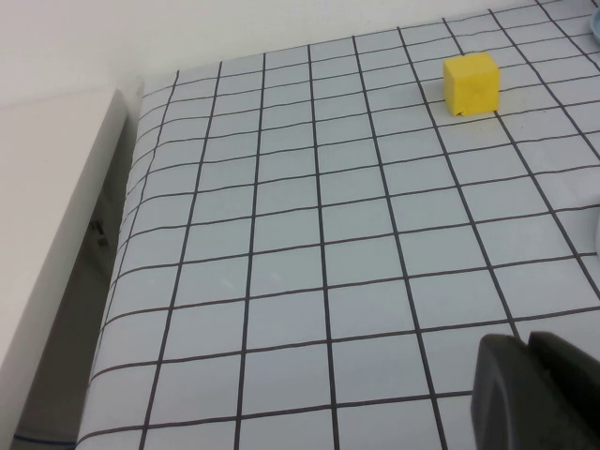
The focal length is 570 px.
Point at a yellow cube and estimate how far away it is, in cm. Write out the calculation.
Position in the image: (472, 75)
Edge pixels: (469, 55), (475, 113)
Size in pixels = sqrt((475 - 469)^2 + (113 - 55)^2) = 58 px
True size: about 4.7 cm
Depth = focal length * true size / size in pixels = 570 * 4.7 / 58 = 46.2 cm
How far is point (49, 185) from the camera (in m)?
0.508
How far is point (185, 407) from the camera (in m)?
0.298
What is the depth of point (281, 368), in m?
0.306
